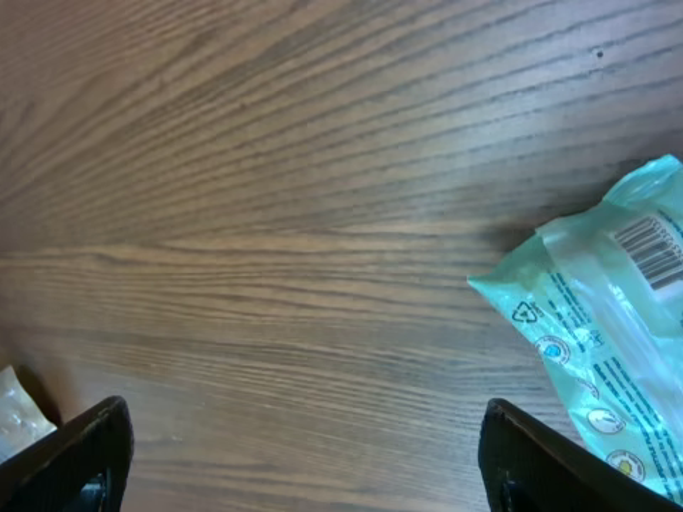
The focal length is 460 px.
[INFO] fingertip plane to the barcode: 7.8 centimetres
[INFO] shift to point the fingers at the barcode: 12.0 centimetres right, then 0.9 centimetres up
[INFO] the green packet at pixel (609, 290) forward offset from the jaw tips along the tool axis: 7.5 centimetres
[INFO] required lateral move for the green packet: right
